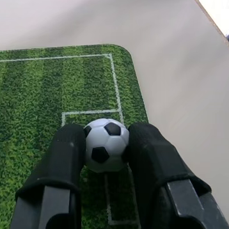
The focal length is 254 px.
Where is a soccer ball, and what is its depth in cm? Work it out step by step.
Pixel: (105, 145)
Opposite edges: (105, 118), (108, 171)
Apparent span = sqrt((108 - 105)^2 + (171 - 118)^2) = 53 px
True span ≈ 2.1 cm
Distance = focal length * true span / apparent span = 254 * 2.1 / 53 = 10.1 cm
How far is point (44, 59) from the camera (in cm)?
17.0
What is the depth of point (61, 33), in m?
0.194
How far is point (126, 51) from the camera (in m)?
0.170
